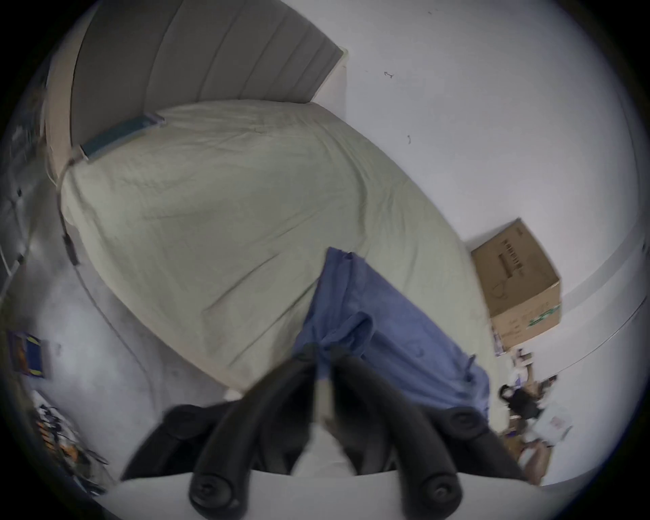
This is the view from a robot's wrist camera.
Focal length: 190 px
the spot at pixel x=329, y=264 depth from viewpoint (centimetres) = 25.9
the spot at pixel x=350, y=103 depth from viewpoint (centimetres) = 85.4
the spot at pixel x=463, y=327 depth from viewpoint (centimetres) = 46.4
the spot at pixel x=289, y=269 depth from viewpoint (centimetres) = 22.3
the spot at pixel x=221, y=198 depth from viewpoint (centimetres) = 21.5
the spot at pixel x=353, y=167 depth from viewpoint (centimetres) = 53.1
